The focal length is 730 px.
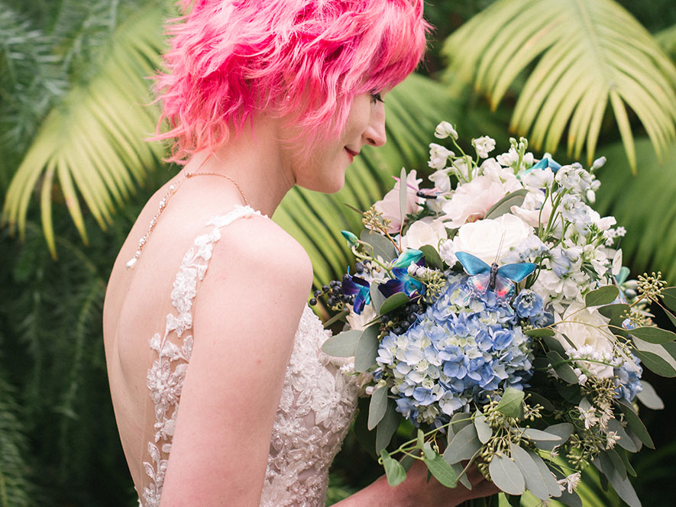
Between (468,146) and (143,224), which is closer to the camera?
(143,224)

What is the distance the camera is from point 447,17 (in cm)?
277

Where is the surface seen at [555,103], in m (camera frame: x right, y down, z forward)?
(0.44, -0.30, 1.46)

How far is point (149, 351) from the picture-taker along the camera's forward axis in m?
0.89

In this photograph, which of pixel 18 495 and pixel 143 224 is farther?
pixel 18 495

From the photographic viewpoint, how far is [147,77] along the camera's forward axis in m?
1.33

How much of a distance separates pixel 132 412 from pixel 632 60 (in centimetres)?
123

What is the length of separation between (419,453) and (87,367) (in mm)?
1286

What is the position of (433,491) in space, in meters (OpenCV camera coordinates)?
(0.12, 0.29, 0.91)

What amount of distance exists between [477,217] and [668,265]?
1198 millimetres

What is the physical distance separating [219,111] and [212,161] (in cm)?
8

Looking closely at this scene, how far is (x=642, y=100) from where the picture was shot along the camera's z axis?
1426 mm

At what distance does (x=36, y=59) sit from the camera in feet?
5.04

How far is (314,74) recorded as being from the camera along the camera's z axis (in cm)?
84

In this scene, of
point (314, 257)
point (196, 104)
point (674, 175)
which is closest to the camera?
point (196, 104)

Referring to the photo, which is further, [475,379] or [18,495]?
[18,495]

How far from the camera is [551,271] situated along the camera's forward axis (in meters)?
0.87

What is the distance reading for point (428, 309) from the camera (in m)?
0.85

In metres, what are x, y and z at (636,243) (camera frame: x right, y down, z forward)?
(0.83, -0.03, 2.03)

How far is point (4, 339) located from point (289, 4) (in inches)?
60.0

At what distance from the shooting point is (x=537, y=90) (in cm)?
165

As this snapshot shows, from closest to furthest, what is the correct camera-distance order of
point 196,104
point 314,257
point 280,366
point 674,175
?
point 280,366 < point 196,104 < point 314,257 < point 674,175

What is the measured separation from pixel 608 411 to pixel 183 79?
675 millimetres
